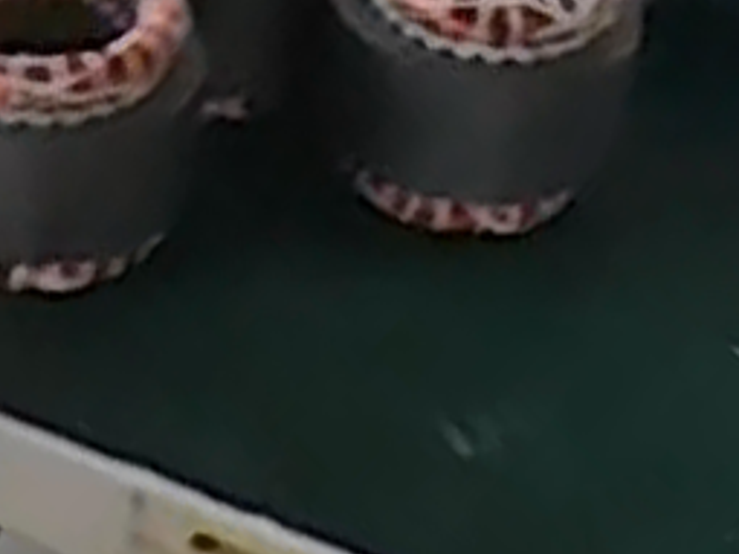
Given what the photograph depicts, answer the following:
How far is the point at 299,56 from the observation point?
1089 mm

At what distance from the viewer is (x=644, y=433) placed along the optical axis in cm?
99.6

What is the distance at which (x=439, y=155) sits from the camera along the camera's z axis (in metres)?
1.065

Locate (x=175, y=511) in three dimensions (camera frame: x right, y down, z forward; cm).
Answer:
(-9.8, 11.9, 104.5)

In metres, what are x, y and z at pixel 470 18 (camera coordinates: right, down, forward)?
(0.047, -0.121, 0.999)

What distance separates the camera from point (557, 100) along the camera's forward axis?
3.417 ft

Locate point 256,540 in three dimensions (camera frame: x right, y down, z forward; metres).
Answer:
(-0.057, 0.134, 1.049)

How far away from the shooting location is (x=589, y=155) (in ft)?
3.518

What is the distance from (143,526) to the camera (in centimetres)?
105.5

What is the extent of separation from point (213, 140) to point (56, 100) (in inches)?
7.31

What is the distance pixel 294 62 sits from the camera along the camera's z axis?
1.090m

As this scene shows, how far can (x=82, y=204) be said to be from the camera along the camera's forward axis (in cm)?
98.0

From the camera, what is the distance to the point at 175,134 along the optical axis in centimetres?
97.8
